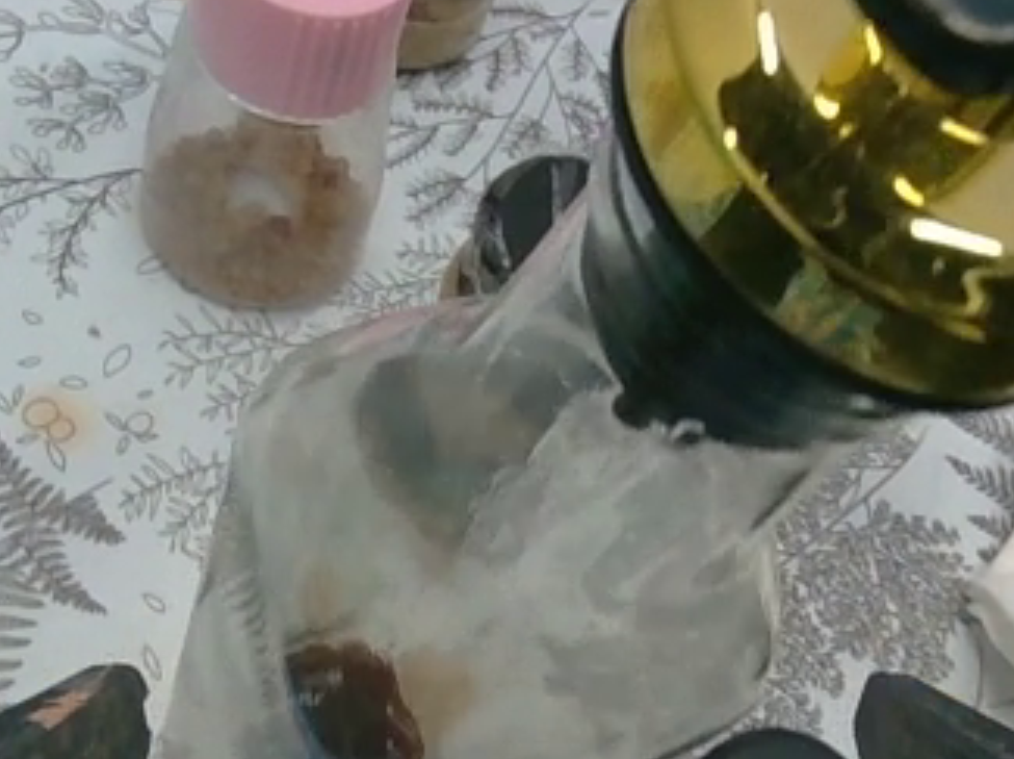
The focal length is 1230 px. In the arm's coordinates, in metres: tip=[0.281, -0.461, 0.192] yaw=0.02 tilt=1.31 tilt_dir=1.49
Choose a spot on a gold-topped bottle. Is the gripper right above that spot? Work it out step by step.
Gold-topped bottle: at (943, 167)
Going straight down, the gripper lands at: (500, 702)
Offset right in the picture ≈ -0.011 m (measured in the arm's xy plane; from this camera angle, the point appears right of the landing spot)
Offset up in the picture ≈ -0.002 m
Picture right, in the arm's axes = (cos(yaw), sin(yaw)) = (cos(0.02), sin(0.02)) = (1.000, 0.020)
Picture up, in the arm's axes = (-sin(yaw), cos(yaw)) = (-0.020, 1.000)
Move = offset right * picture right + offset up * picture up = -0.011 * (1.000, 0.020) + (-0.002) * (-0.020, 1.000) = (-0.011, -0.002) m
Goal = tip + move = (0.281, -0.461) + (-0.011, -0.002) = (0.270, -0.463) m
Length of the move = sqrt((-0.011)^2 + (-0.002)^2) = 0.011 m
Lined up (within 0.02 m)? 0.011 < 0.02, so yes
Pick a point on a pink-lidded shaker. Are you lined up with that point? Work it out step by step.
Pink-lidded shaker: at (263, 167)
Going straight down, the gripper lands at: (500, 702)
Offset right in the picture ≈ -0.026 m
Offset up in the picture ≈ 0.155 m
Picture right, in the arm's axes = (cos(yaw), sin(yaw)) = (cos(0.02), sin(0.02)) = (1.000, 0.020)
Picture up, in the arm's axes = (-sin(yaw), cos(yaw)) = (-0.020, 1.000)
Move = offset right * picture right + offset up * picture up = -0.026 * (1.000, 0.020) + 0.155 * (-0.020, 1.000) = (-0.029, 0.154) m
Goal = tip + move = (0.281, -0.461) + (-0.029, 0.154) = (0.252, -0.307) m
Length of the move = sqrt((-0.029)^2 + 0.154^2) = 0.157 m
Lined up (within 0.02 m)? 0.157 >= 0.02, so no
